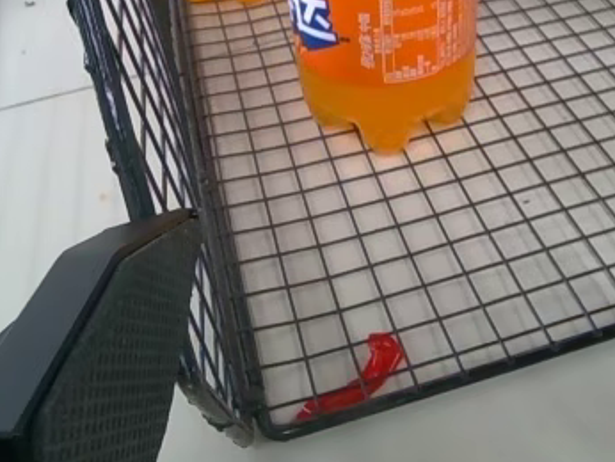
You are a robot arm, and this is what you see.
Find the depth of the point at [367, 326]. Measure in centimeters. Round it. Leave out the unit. 20
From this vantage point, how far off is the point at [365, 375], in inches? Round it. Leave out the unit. 7
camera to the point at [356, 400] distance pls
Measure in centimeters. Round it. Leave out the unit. 18
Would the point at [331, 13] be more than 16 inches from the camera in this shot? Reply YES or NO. NO.
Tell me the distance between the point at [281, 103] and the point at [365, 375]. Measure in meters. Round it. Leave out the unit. 0.12
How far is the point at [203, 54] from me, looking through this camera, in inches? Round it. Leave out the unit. 12
